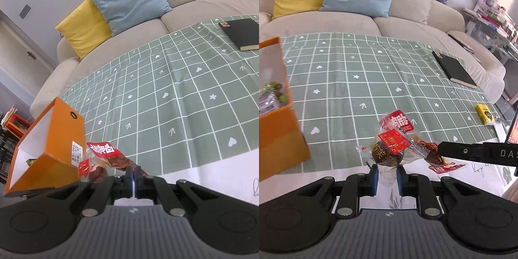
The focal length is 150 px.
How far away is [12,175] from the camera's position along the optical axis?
0.376 meters

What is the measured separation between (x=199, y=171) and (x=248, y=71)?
9.25 inches

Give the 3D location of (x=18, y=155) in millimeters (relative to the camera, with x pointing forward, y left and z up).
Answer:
(448, 424, -94)

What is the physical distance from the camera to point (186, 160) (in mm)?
214

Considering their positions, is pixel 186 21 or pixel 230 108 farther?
pixel 186 21

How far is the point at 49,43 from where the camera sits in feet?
4.221

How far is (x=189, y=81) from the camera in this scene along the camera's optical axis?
298 mm

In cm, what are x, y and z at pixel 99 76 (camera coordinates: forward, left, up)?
(60.6, 13.0, 22.8)

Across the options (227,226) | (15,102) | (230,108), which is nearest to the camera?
(227,226)

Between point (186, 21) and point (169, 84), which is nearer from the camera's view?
point (169, 84)

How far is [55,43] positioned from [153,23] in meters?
1.190

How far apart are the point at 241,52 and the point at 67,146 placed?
470 millimetres

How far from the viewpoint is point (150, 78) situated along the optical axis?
1.267 ft

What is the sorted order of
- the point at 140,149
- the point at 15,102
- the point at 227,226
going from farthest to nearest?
the point at 15,102 > the point at 140,149 > the point at 227,226

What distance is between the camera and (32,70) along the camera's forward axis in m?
2.255

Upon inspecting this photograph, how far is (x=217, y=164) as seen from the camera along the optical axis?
0.600ft

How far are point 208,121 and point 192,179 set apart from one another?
10.0cm

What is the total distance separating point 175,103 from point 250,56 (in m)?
0.232

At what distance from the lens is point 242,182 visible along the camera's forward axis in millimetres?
147

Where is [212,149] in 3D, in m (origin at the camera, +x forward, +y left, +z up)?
(0.198, -0.124, -0.030)

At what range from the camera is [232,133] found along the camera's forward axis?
0.190m

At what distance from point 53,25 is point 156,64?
1.423 m

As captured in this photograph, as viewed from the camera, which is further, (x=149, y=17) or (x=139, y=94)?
(x=149, y=17)
